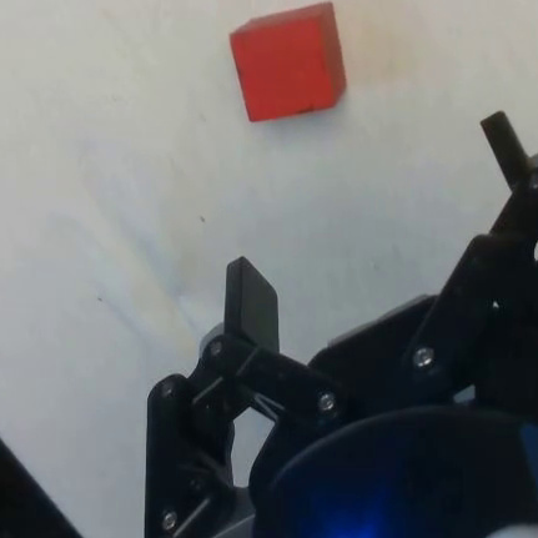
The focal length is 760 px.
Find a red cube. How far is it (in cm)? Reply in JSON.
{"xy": [288, 55], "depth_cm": 40.3}
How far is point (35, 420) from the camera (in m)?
0.65
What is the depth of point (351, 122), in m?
0.46
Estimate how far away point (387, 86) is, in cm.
44.6
